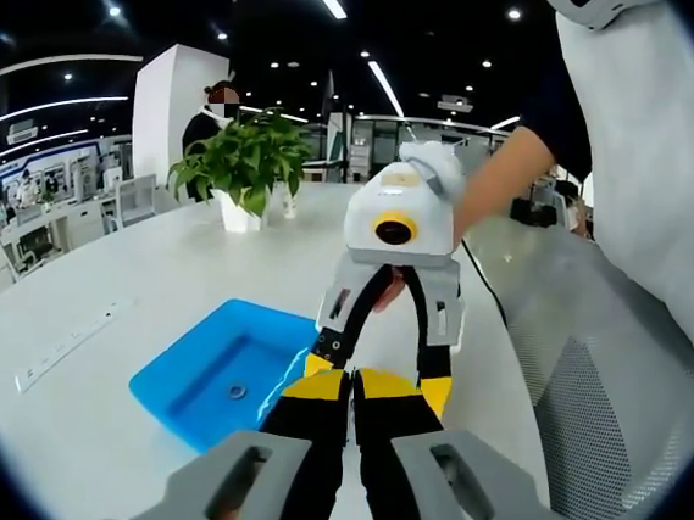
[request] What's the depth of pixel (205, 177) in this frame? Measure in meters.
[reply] It's roughly 0.563 meters from the lens.
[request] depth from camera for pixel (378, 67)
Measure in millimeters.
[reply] 3492 millimeters.
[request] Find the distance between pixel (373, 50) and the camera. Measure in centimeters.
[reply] 297.7 centimeters or so.
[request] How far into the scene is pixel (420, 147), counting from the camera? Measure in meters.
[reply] It's 0.163 meters away.
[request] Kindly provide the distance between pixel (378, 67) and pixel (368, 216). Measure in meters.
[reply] Close to 4.701 meters.
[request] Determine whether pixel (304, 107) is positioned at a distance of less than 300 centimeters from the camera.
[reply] no
